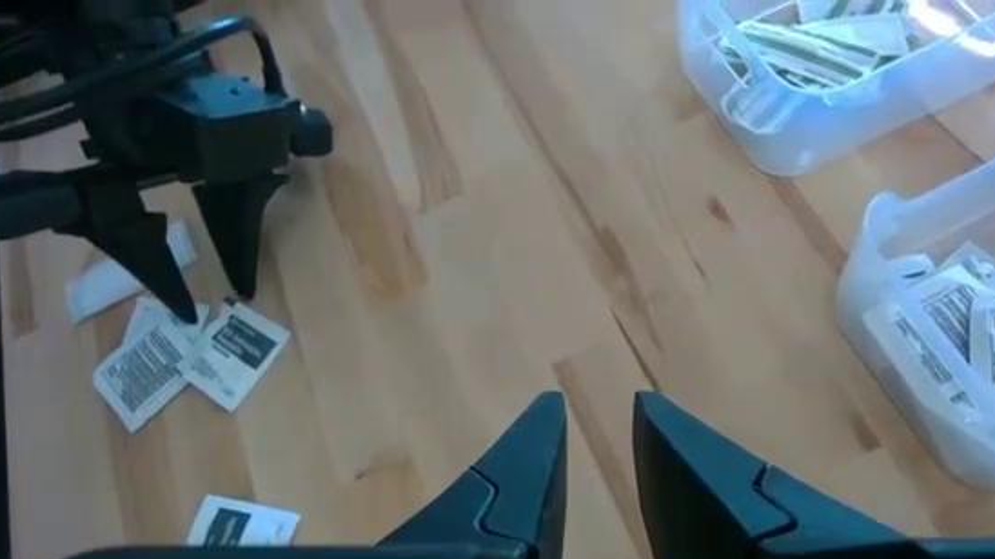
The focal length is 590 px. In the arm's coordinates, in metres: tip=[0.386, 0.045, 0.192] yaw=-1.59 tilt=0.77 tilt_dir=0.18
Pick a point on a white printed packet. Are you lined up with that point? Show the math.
White printed packet: at (240, 343)
Going straight down, the gripper lands at: (653, 513)
Gap right in the image: about -0.239 m
Gap up in the image: about 0.098 m
Image right, in the arm's axes = (cos(yaw), sin(yaw)) = (cos(-1.59), sin(-1.59)) = (-0.019, -1.000)
Image up, in the arm's axes = (-sin(yaw), cos(yaw)) = (1.000, -0.019)
Move = gap right * image right + gap up * image up = -0.239 * (-0.019, -1.000) + 0.098 * (1.000, -0.019) = (0.103, 0.237) m
New position = tip + move = (0.386, 0.045) + (0.103, 0.237) = (0.489, 0.282) m
Length of the move = sqrt(0.103^2 + 0.237^2) = 0.258 m
Lined up (within 0.02 m)? 0.258 >= 0.02, so no
